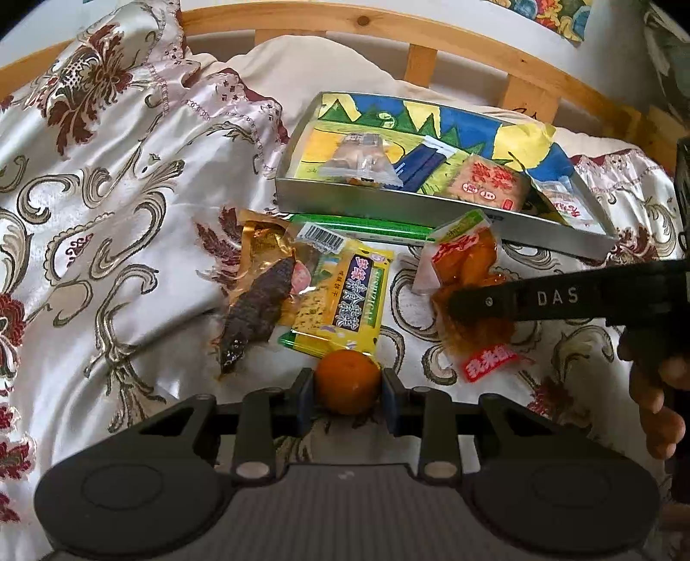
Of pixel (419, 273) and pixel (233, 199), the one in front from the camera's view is pixel (419, 273).
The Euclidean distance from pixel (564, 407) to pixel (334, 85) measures 46.5 centimeters.
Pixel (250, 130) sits 28.3 centimeters from the camera.
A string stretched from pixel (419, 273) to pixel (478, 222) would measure 5.5 centimeters.
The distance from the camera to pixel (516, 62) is 38.2 centimeters.
